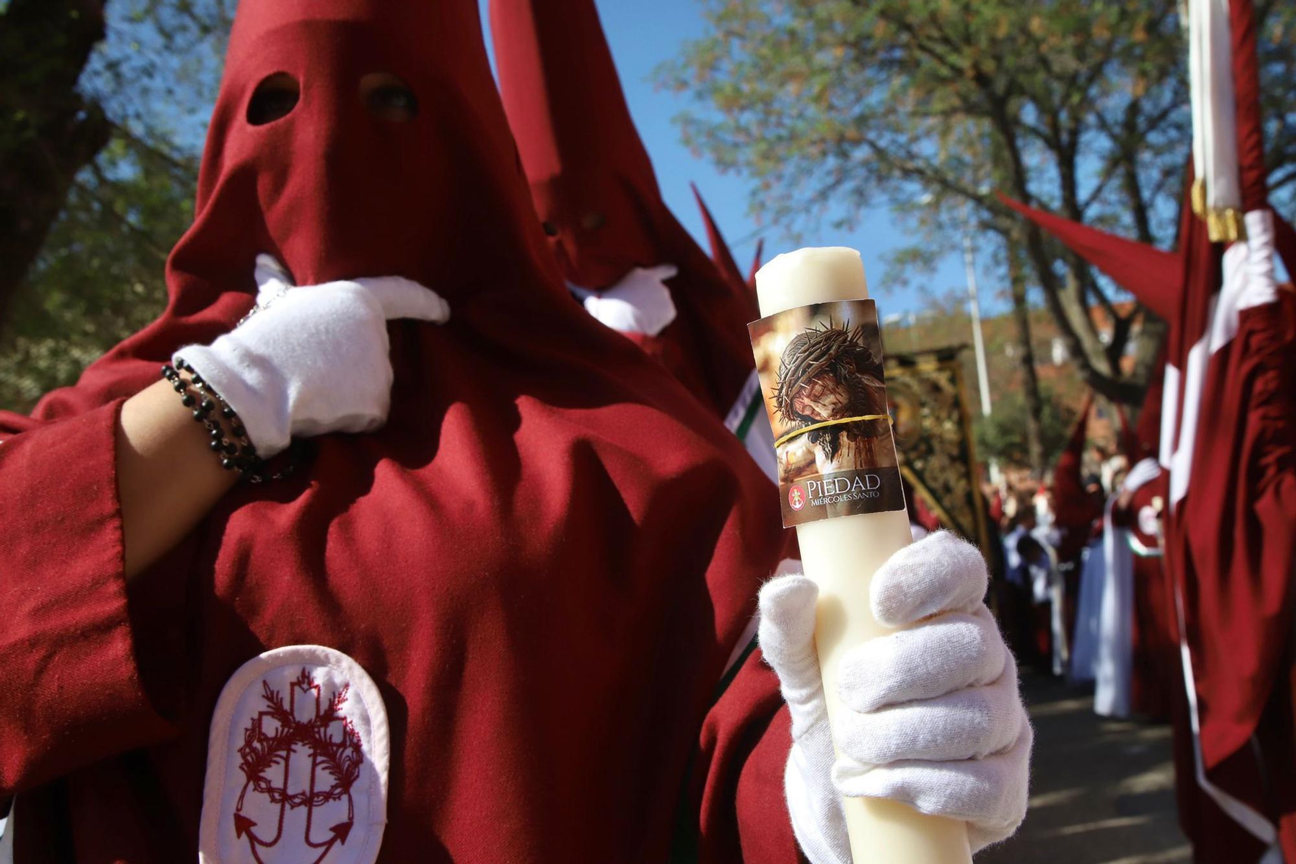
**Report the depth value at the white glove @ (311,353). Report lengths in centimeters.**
79.9

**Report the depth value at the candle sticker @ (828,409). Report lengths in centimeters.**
61.2

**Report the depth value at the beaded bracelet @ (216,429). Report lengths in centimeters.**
77.4

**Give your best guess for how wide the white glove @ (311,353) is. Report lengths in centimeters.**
10.3

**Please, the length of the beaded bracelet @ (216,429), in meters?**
0.078

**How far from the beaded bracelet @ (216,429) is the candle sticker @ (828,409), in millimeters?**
334

